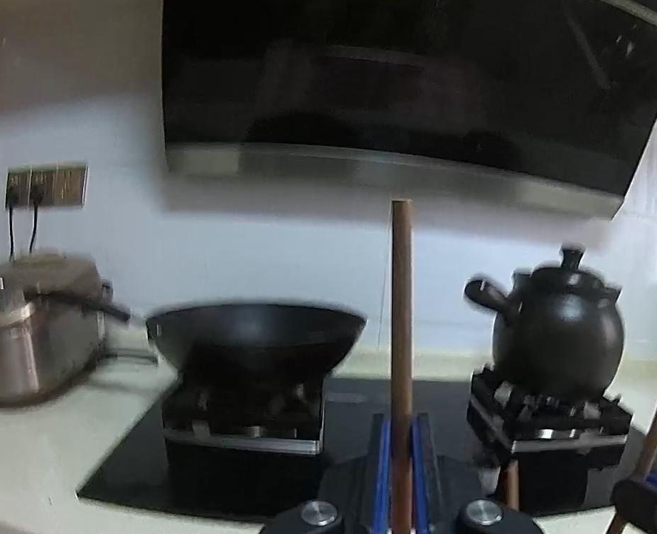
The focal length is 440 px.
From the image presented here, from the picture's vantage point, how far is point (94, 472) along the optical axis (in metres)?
0.415

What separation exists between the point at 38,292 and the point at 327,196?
1.842 feet

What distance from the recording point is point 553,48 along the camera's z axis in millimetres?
604

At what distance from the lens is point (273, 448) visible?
0.516m

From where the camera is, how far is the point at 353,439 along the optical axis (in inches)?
21.92

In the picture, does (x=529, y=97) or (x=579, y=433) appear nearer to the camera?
(x=579, y=433)

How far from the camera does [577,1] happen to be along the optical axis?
54.5 centimetres

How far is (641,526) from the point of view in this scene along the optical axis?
99 mm

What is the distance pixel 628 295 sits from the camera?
0.885 m

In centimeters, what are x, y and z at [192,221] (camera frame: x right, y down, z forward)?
(-28.2, -9.8, 87.5)

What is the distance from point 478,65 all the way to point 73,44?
3.011 ft

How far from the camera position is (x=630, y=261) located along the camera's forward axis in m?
0.878

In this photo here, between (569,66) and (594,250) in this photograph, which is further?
(594,250)

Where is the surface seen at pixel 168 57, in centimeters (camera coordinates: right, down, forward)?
(-28.2, -35.7, 65.2)

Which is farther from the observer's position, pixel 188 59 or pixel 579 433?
pixel 188 59

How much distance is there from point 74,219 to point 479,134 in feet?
2.811

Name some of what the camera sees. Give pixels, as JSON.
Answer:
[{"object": "brown wooden chopstick", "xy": [402, 349]}]

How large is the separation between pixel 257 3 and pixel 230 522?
0.701 m
